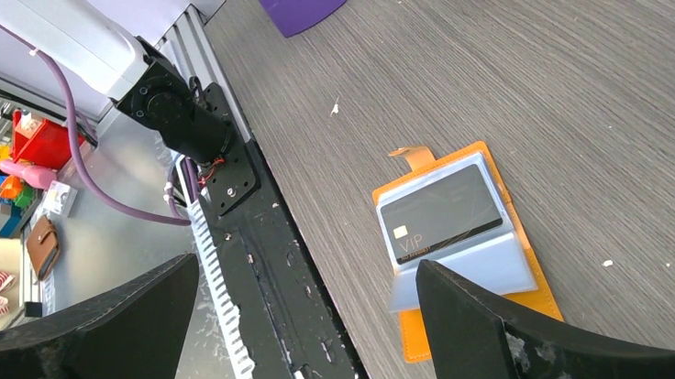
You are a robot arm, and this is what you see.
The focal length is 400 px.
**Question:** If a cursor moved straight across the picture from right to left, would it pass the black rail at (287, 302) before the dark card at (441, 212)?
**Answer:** no

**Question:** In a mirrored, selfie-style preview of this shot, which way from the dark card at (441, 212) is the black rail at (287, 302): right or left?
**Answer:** right

